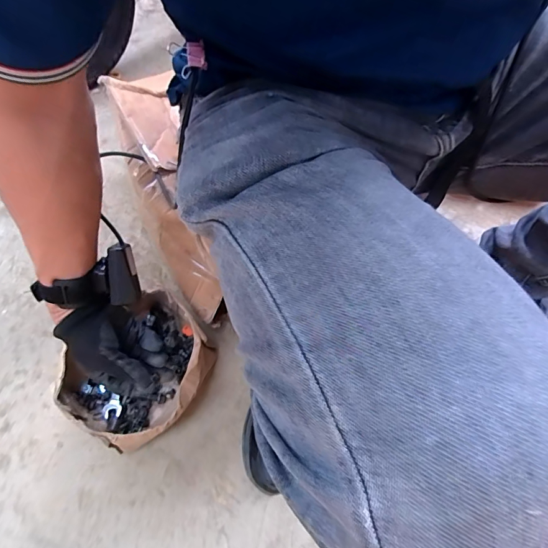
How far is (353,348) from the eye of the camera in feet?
0.414

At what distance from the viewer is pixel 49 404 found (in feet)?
1.812

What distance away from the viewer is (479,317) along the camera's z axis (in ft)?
0.402

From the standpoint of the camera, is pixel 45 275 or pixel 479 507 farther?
pixel 45 275

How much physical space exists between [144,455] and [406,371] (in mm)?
527

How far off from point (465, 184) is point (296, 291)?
0.318m

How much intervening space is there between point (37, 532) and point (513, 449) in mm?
617

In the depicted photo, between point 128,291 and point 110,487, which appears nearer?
point 128,291

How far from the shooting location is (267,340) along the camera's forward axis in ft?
0.518

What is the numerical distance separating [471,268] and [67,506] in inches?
23.58

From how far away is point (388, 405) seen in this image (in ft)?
0.372

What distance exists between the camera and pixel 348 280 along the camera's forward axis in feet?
0.463

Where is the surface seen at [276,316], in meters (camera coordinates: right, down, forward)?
(0.001, 0.018, 0.154)

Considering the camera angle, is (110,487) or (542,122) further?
(110,487)

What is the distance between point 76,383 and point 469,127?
59.4 cm

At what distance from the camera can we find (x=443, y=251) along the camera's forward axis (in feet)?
0.470

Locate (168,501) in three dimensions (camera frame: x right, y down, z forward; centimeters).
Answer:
(-14.4, 31.1, 50.6)

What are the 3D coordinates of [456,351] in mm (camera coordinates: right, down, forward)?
(57, 24, 115)

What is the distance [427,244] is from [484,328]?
4.0 centimetres

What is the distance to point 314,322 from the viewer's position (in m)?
0.141

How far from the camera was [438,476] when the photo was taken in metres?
0.105

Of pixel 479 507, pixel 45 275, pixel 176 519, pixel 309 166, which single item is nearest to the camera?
pixel 479 507

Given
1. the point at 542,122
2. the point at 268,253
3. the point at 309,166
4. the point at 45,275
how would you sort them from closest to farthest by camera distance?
1. the point at 268,253
2. the point at 309,166
3. the point at 542,122
4. the point at 45,275
